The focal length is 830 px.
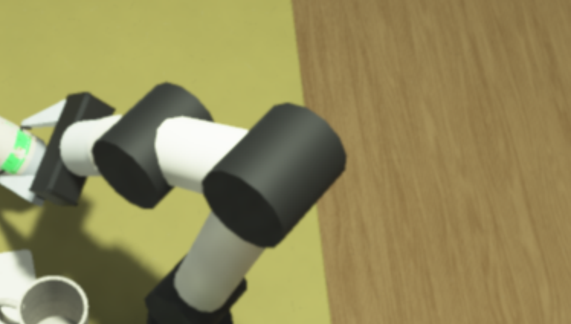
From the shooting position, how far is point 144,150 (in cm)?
69.5

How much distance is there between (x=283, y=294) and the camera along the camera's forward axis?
1.05m

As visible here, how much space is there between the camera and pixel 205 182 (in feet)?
2.12

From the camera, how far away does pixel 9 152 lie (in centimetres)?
93.8

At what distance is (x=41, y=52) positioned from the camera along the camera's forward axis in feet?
3.91

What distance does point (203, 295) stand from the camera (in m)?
0.83

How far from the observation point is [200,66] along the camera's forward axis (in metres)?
1.23
